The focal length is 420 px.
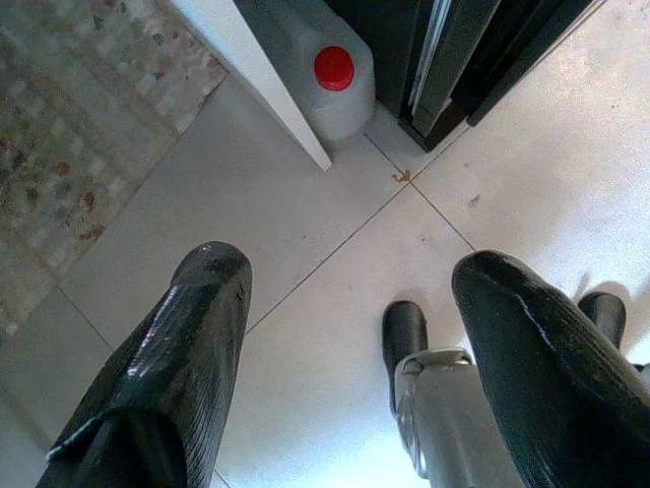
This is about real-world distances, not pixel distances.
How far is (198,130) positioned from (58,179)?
0.279 m

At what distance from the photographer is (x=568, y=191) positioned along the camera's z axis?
0.623 m

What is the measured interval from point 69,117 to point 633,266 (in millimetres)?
961

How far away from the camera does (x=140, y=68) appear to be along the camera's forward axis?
2.348 feet

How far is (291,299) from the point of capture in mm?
678

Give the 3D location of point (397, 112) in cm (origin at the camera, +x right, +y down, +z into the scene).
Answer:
(9.9, -18.7, 59.3)

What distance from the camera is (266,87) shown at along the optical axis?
0.945 ft

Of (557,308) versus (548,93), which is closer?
(557,308)

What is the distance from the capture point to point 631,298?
0.614 meters

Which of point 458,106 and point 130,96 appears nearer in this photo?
point 458,106

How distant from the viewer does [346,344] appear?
0.667m

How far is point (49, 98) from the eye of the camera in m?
0.739

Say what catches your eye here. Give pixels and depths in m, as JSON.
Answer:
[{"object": "red cap", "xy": [326, 76], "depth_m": 0.453}]

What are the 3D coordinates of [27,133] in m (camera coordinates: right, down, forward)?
(-0.545, -0.198, 0.746)

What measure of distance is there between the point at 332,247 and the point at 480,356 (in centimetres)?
57.9

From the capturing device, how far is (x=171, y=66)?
708mm

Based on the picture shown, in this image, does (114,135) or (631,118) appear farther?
(114,135)

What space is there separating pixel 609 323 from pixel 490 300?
2.074ft
